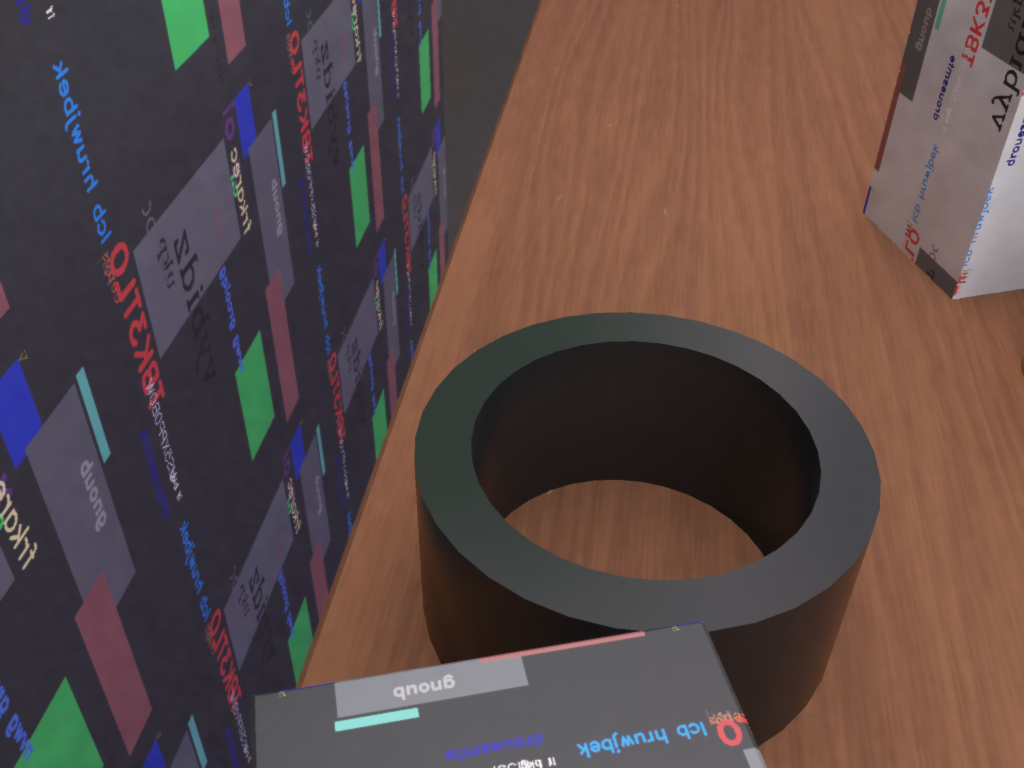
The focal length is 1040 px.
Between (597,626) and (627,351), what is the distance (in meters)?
0.087

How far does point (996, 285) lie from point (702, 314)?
104 mm

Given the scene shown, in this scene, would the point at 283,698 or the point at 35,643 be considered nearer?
the point at 283,698

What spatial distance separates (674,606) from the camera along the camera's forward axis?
0.194 meters

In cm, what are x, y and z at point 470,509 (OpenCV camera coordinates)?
(-0.8, 2.6, 21.3)

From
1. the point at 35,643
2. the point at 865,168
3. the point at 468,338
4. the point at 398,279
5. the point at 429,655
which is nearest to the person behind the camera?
the point at 429,655

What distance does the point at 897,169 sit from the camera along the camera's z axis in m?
0.377

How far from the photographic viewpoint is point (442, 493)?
21.6 centimetres

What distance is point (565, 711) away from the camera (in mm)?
142

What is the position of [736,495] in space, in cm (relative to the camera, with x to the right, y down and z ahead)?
(5.8, 2.9, 27.1)

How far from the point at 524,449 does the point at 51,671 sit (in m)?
0.389

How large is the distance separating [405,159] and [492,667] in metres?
1.134

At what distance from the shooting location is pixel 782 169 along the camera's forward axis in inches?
16.97

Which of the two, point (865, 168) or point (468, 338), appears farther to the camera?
point (865, 168)

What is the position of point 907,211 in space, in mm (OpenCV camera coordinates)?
(142, -62, 375)

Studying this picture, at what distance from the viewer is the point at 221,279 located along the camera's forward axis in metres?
0.714

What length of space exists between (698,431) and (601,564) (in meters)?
0.042

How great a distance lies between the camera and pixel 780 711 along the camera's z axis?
221 millimetres

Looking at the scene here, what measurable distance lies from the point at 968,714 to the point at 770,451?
7.2 centimetres

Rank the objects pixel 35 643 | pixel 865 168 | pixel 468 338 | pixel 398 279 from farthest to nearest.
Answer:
pixel 398 279 → pixel 35 643 → pixel 865 168 → pixel 468 338

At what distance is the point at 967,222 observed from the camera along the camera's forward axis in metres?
0.344

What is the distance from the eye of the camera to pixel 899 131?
0.372 meters

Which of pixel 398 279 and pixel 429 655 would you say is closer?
pixel 429 655
